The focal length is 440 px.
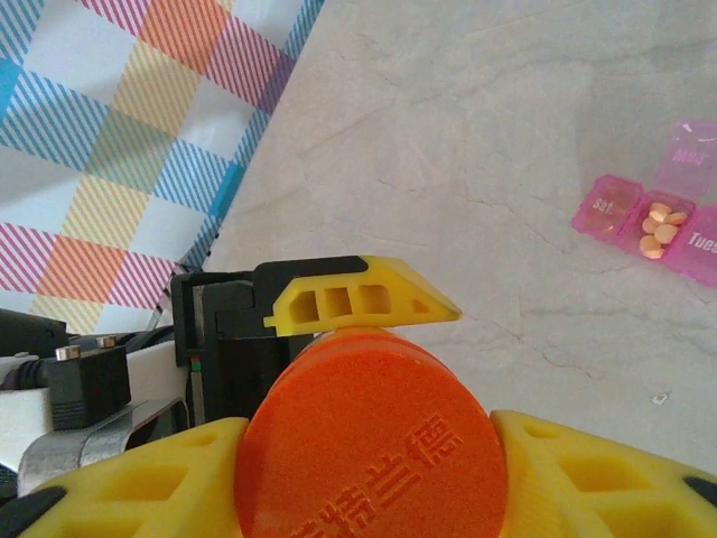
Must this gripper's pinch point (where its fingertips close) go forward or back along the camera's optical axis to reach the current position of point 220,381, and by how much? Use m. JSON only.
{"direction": "forward", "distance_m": 0.063}

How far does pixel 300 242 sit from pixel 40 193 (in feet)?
1.057

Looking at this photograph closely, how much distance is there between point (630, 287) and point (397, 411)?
0.259 metres

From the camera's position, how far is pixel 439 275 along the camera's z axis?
367 millimetres

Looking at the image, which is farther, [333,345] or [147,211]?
[147,211]

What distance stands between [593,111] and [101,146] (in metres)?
0.535

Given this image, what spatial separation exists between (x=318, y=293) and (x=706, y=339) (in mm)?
233

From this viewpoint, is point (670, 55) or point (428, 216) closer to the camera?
point (670, 55)

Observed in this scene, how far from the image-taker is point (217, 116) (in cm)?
61.3

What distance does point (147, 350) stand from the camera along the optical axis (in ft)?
0.490

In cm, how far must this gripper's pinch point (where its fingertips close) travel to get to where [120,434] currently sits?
5.4

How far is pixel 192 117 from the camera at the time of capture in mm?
592

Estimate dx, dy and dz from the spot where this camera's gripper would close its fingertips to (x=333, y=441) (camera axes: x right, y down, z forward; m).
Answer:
(-0.005, -0.006, -0.018)

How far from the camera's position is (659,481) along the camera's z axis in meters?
0.062

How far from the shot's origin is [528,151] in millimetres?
337

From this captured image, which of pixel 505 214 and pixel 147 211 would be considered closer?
pixel 505 214

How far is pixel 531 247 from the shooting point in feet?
1.051

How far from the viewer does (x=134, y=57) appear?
520 millimetres

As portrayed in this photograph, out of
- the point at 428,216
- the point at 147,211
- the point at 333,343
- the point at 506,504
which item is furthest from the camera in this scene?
the point at 147,211

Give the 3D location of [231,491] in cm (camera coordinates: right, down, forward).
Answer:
(-2.0, 3.6, 7.1)

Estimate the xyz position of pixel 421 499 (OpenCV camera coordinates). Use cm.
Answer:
(1.2, 3.8, 7.4)

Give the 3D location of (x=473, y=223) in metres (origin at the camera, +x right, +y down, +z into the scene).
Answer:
(0.097, -0.038, 0.356)

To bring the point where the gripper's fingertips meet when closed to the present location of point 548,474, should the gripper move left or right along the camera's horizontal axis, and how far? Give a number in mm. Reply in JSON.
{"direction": "right", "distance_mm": 27}

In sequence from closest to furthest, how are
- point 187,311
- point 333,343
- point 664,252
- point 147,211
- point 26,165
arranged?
point 333,343
point 187,311
point 664,252
point 26,165
point 147,211

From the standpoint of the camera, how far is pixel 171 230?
2.119 ft

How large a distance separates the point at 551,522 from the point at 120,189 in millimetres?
633

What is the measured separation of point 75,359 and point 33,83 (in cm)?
51.4
